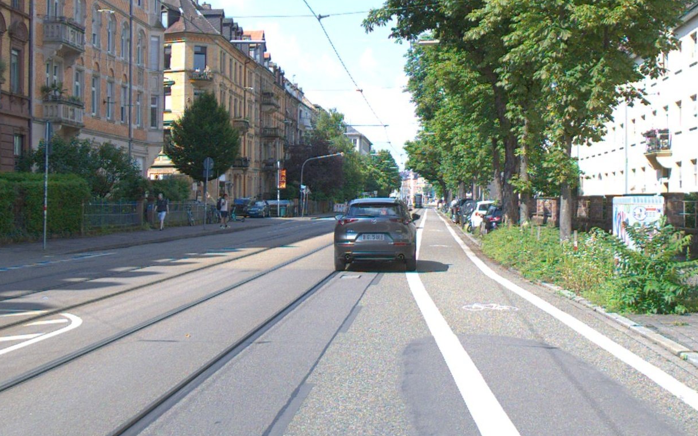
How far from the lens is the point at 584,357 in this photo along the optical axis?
9.19 m

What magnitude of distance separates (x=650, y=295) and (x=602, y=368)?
4.66 metres

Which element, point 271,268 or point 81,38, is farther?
point 81,38

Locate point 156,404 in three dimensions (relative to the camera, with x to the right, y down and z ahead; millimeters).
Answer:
(-1457, 1349, 7042)

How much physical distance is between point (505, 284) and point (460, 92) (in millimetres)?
24205

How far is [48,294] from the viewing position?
15095 mm

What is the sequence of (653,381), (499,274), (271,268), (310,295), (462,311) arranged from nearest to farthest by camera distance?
(653,381) → (462,311) → (310,295) → (499,274) → (271,268)

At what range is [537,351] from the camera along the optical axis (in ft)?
31.2

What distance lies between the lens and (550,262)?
59.8 feet

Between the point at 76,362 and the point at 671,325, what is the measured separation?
7.21m

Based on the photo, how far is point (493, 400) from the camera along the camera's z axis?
702 cm

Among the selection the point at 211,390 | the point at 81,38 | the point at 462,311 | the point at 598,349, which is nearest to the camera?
the point at 211,390

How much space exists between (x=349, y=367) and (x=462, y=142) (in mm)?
44222

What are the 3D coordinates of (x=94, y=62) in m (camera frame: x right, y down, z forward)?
(-14.56, -8.51, 52.58)

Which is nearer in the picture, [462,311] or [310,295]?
[462,311]

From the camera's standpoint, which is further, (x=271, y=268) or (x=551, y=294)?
(x=271, y=268)

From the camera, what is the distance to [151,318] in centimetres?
1192

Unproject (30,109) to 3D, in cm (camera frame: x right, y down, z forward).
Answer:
(-1531, -497, 4426)

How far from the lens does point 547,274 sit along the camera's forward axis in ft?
58.2

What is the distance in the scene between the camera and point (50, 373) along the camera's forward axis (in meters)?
8.16

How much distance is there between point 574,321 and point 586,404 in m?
5.11

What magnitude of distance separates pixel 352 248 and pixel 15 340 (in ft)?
31.9

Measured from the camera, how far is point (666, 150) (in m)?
49.4
